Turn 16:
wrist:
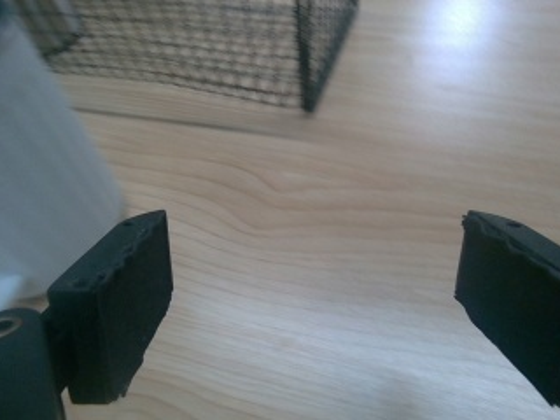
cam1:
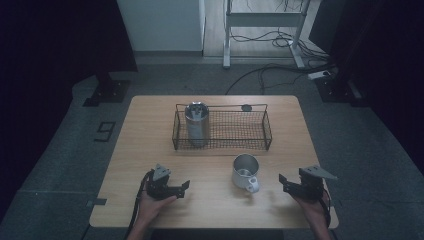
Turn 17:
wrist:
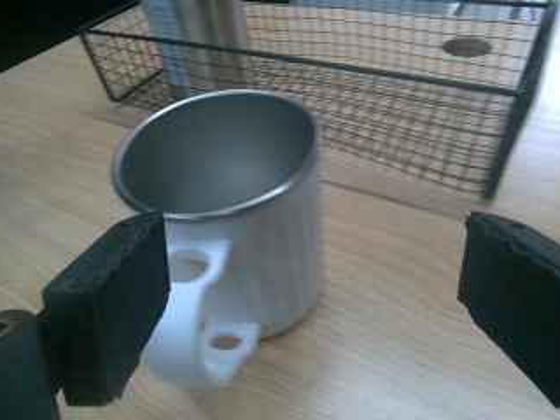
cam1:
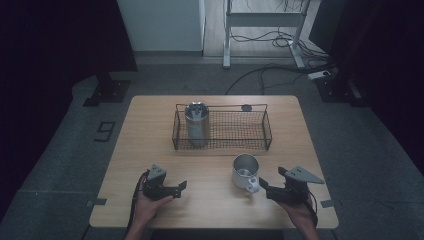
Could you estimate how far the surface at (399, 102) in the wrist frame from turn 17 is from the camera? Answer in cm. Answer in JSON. {"value_cm": 34.4}
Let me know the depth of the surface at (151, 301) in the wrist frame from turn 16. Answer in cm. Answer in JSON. {"value_cm": 8.2}
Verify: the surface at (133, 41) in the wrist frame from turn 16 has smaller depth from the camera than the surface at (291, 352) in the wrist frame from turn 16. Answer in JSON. {"value": false}
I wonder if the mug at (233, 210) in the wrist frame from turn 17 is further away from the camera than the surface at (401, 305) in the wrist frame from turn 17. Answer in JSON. {"value": false}
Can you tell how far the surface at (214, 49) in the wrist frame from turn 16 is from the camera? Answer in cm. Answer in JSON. {"value_cm": 29.7}
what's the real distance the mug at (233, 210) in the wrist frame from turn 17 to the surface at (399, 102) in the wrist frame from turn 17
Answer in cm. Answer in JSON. {"value_cm": 26.8}
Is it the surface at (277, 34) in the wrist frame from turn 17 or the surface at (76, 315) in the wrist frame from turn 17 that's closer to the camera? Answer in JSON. {"value": "surface at (76, 315) in the wrist frame from turn 17"}
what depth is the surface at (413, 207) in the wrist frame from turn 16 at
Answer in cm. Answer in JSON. {"value_cm": 18.8}
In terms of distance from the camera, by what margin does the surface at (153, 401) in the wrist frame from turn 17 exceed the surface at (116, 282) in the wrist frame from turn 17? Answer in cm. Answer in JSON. {"value_cm": 11.9}
